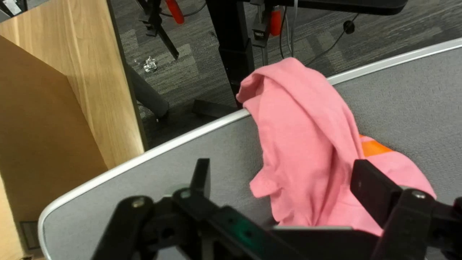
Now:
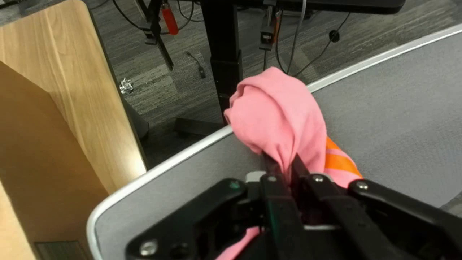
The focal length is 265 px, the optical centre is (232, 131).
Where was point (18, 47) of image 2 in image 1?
[42, 30]
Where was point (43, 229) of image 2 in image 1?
[33, 210]
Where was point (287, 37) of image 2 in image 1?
[316, 18]
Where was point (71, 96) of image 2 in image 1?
[85, 81]
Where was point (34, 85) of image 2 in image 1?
[51, 69]
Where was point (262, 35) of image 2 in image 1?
[255, 32]
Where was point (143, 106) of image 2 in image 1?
[166, 85]
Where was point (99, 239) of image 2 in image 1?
[45, 236]
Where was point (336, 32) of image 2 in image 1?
[351, 23]
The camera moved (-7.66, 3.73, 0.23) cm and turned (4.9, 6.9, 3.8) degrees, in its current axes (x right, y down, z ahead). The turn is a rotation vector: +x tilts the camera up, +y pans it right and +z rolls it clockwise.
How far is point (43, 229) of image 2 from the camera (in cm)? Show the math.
Same point in image 1: (33, 210)
Lens distortion: small
Corrected for the turn = (33, 210) rotated by (-4.9, -6.9, -3.8) degrees = (-23, 262)
Parallax in x = -23 - 43 = -66 px
Pixels from centre = -23 - 232 = -255 px
Depth = (focal length · move right - pixels from centre · move ahead) / parallax = (265 · (-7.66) - (-255) · 0.23) / (-66) = (-2029.9 - (-58.65)) / (-66) = -1971.25 / (-66) = 29.9 cm
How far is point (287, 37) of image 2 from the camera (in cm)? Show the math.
Same point in image 1: (316, 18)
Lens distortion: small
Corrected for the turn = (316, 18) rotated by (-4.9, -6.9, -3.8) degrees = (274, 43)
Parallax in x = 274 - 287 = -13 px
Pixels from centre = 274 - 232 = 42 px
Depth = (focal length · move right - pixels from centre · move ahead) / parallax = (265 · (-7.66) - 42 · 0.23) / (-13) = (-2029.9 - 9.66) / (-13) = -2039.56 / (-13) = 156.9 cm
